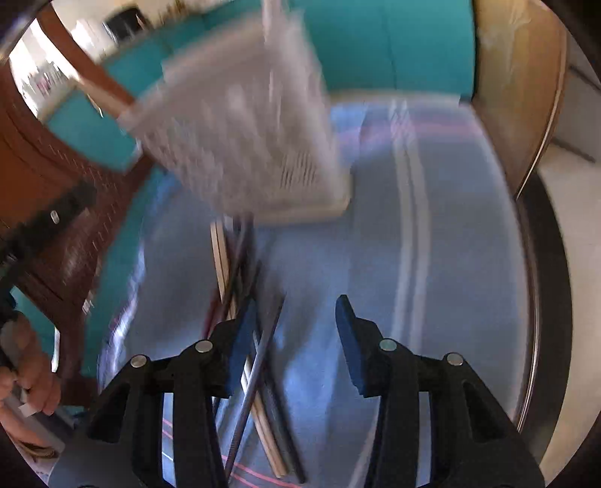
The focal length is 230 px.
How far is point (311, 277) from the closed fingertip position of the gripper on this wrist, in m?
0.04

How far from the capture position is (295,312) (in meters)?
0.16

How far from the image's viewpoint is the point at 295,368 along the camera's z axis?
0.467 feet

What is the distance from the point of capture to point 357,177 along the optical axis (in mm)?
197

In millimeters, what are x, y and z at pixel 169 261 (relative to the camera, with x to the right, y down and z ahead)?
(-145, 20, 231)

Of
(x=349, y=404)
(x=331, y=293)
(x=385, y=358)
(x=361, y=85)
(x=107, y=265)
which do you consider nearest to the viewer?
(x=385, y=358)

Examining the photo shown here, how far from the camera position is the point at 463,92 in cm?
73.9

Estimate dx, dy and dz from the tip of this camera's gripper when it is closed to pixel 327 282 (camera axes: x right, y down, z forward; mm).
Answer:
(21, -9, 37)

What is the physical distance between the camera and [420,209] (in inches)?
6.37

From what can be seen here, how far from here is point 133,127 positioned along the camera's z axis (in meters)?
0.10

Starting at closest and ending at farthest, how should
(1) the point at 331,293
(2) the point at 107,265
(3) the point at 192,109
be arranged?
1. (3) the point at 192,109
2. (1) the point at 331,293
3. (2) the point at 107,265

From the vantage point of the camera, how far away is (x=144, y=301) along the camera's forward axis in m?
0.22

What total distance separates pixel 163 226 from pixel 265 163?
0.20 meters

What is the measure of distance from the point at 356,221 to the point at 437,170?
88 millimetres

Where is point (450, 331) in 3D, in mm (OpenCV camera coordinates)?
(99, 57, 119)

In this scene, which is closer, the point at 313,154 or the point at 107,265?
the point at 313,154

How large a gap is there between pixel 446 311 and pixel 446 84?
3.973 ft

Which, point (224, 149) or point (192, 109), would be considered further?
point (224, 149)

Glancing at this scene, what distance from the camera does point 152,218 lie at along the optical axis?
0.28 meters

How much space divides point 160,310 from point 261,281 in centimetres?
12.1

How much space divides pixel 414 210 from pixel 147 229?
1.059ft

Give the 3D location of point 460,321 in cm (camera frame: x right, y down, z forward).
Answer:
(10.7, 5.1, 11.9)

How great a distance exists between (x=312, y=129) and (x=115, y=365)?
12.57 inches

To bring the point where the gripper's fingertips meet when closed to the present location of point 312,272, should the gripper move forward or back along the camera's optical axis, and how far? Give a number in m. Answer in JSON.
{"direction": "forward", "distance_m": 0.045}

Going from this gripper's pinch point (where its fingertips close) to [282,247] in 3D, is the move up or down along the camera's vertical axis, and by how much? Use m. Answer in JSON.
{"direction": "up", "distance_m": 0.034}

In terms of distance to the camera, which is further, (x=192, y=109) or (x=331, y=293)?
(x=331, y=293)

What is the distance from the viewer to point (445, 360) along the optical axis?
65 mm
